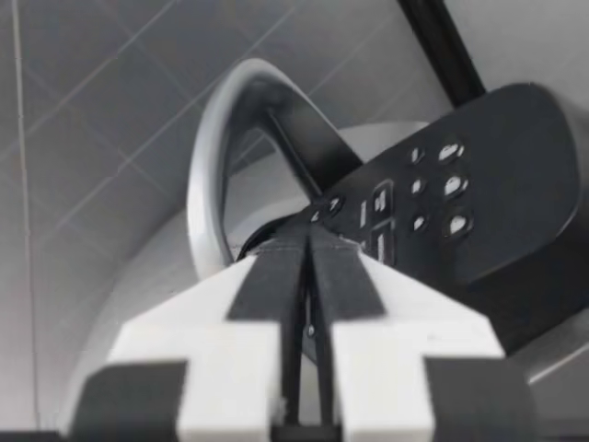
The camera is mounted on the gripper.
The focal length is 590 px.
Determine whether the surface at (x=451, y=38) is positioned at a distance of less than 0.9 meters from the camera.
Yep.

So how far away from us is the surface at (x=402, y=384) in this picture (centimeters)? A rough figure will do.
6 centimeters.

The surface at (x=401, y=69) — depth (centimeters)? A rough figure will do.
41 centimeters.

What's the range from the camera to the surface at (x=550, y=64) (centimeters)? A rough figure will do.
44 centimeters.

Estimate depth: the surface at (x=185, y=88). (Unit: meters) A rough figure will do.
0.37 meters.

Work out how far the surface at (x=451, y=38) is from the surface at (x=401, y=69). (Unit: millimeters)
39 millimeters.

